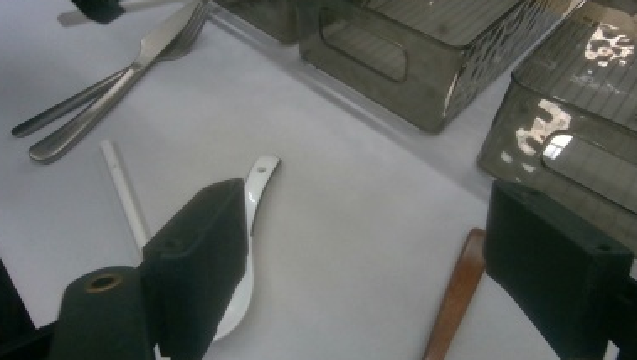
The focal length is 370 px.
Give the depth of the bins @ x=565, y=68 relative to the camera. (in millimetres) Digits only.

316

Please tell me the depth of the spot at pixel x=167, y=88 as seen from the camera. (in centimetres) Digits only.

31.9

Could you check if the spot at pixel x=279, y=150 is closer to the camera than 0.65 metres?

yes

